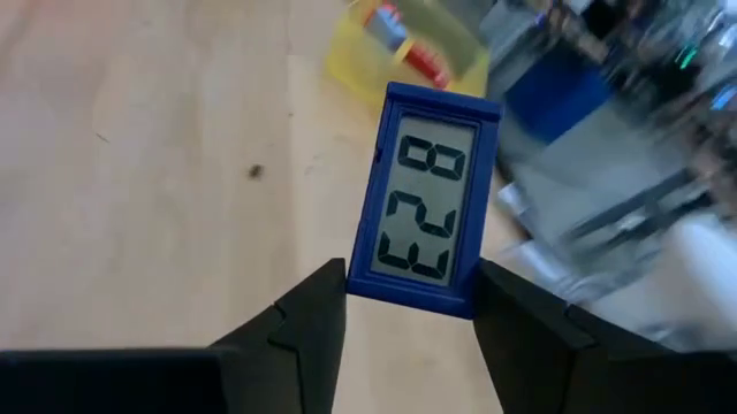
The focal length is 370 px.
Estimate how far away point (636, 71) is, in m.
4.557
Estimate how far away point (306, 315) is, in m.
0.069
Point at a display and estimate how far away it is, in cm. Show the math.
Pixel: (428, 176)
Edges: (409, 278), (439, 122)
Size in the image = sqrt((439 - 409)^2 + (278 - 122)^2) = 159 px
True size ≈ 4.5 cm
Distance from the camera = focal length * true size / size in the image = 370 * 4.5 / 159 = 10.5 cm
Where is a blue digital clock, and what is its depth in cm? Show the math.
Pixel: (420, 225)
Edges: (408, 304), (448, 92)
Size in the image = sqrt((448 - 408)^2 + (304 - 92)^2) = 216 px
True size ≈ 6.0 cm
Distance from the camera = focal length * true size / size in the image = 370 * 6.0 / 216 = 10.3 cm
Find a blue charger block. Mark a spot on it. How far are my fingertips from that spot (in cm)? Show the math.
Where the fingertips would meet: pixel (406, 271), depth ≈ 10.9 cm
Blue charger block: pixel (559, 92), depth ≈ 298.5 cm
Forward = object depth - fingertip depth = 298.5 - 10.9 = 287.6 cm
Right of the fingertips ≈ 151.5 cm
Down from the fingertips ≈ -95.8 cm
Total distance = sqrt(forward^2 + right^2 + down^2) = sqrt(287.6^2 + 151.5^2 + (-95.8)^2) = 338.9 cm
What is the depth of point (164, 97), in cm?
27.6
